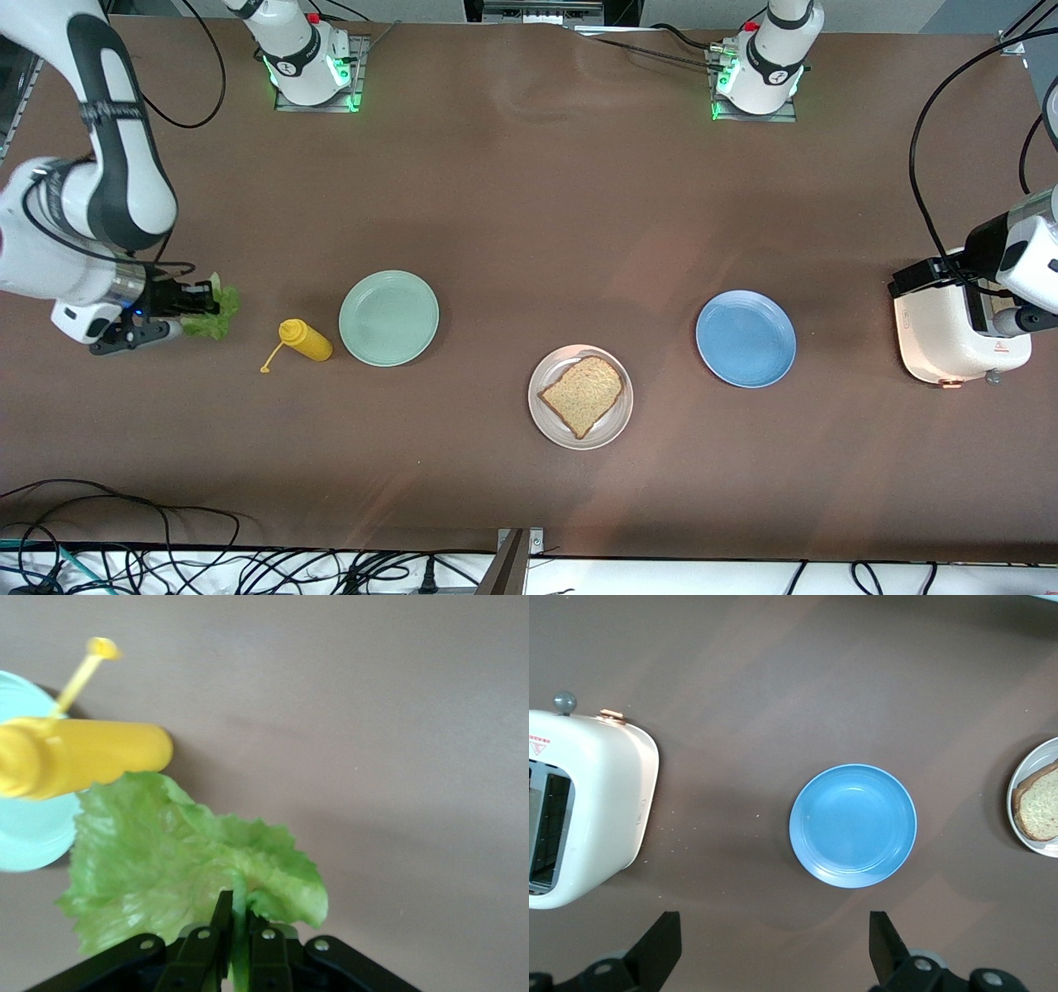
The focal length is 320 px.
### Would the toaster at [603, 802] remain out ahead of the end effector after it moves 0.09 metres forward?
Yes.

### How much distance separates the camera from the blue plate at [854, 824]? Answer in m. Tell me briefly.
It's roughly 0.520 metres from the lens.

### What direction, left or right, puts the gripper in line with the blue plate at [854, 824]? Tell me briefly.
The blue plate at [854, 824]? right.

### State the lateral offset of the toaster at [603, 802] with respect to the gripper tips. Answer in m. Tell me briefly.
My estimate is 0.209 metres left.

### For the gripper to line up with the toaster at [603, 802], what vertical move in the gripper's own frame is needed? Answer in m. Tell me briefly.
Shift 0.038 metres up to line up.

